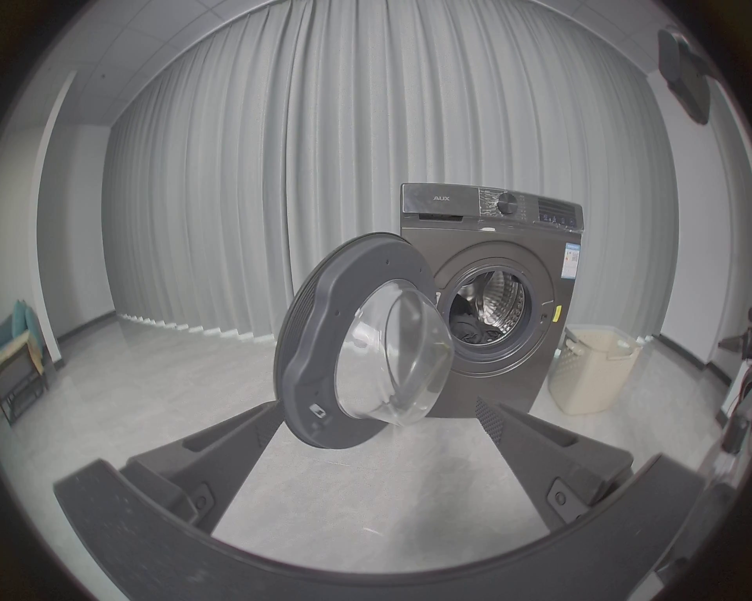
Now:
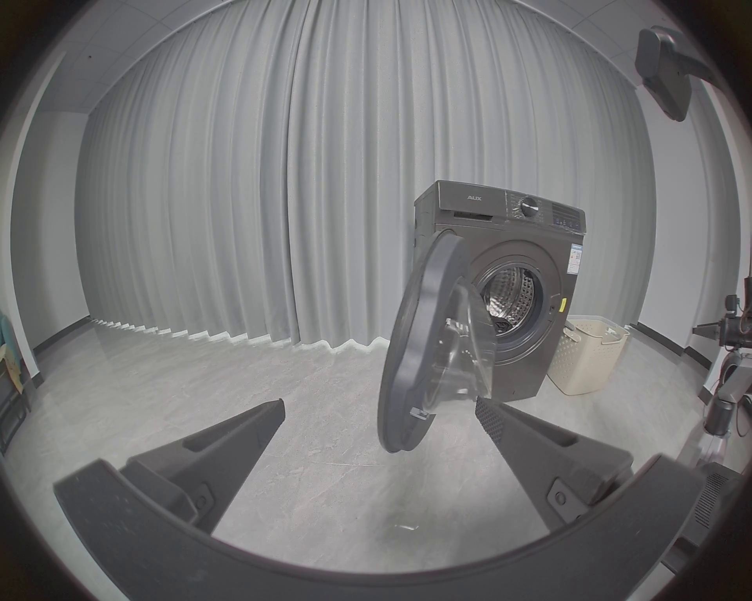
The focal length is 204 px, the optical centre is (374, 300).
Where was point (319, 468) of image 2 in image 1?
[290, 458]
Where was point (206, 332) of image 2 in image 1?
[218, 329]
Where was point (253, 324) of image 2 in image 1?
[259, 324]
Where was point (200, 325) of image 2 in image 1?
[214, 322]
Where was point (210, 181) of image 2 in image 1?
[221, 192]
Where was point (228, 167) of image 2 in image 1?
[236, 179]
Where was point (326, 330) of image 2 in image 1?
hidden
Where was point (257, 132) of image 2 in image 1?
[260, 146]
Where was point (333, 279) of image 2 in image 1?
hidden
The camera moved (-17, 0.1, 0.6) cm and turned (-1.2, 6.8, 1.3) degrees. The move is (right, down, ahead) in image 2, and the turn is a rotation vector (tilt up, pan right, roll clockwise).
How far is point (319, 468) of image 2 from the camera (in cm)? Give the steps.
In image 1: (290, 458)
Lens distortion: too large to triangulate
Estimated depth: about 53.3 cm
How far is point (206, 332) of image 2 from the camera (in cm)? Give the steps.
In image 1: (218, 329)
Lens distortion: too large to triangulate
Estimated depth: about 127.9 cm
